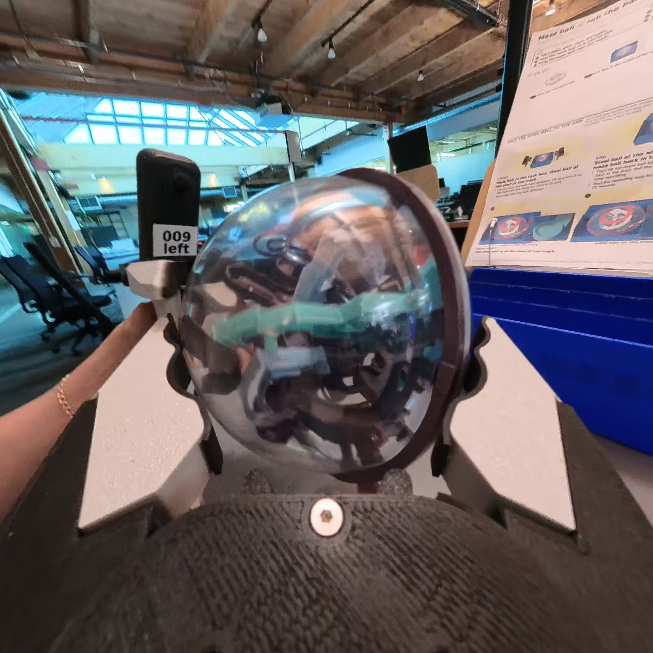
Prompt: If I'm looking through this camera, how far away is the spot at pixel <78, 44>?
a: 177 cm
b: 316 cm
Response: b: 316 cm

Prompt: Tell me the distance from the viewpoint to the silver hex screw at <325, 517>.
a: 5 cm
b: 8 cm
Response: a: 5 cm

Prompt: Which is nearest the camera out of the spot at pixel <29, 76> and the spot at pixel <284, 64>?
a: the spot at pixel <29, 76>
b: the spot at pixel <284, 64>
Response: a: the spot at pixel <29, 76>

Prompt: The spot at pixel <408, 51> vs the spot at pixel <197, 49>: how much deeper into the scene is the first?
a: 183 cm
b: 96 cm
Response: b: 96 cm

